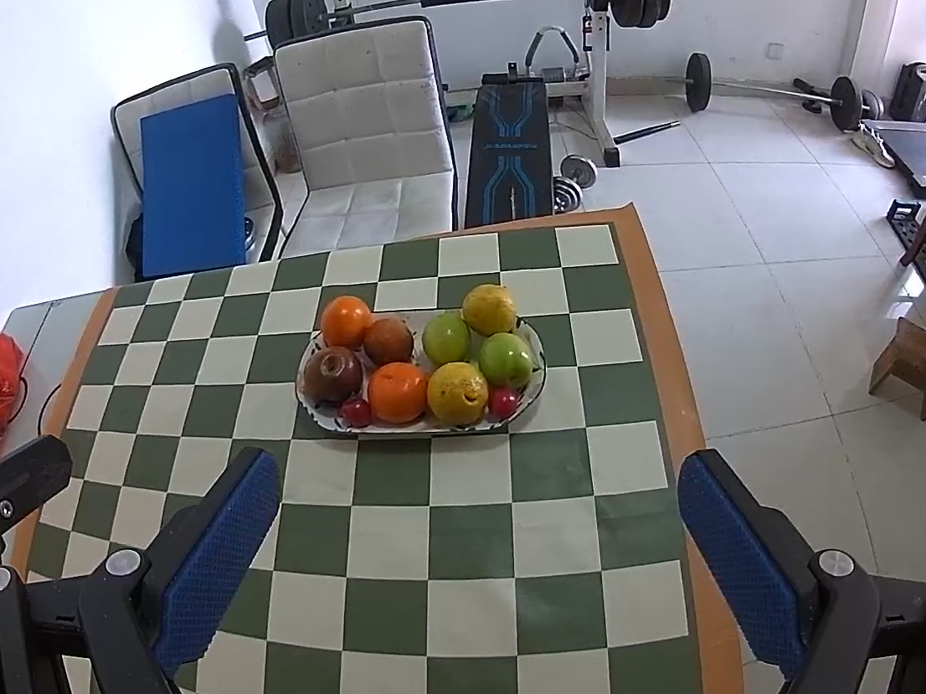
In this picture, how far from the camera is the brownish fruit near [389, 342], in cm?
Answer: The camera is 53.6 cm from the brownish fruit near [389, 342].
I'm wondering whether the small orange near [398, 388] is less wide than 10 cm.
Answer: yes
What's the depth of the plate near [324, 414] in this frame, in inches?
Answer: Close to 20.5 in.
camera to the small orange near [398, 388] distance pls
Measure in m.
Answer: It's 0.493 m away.
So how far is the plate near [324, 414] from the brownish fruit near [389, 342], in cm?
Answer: They're about 10.4 cm apart.
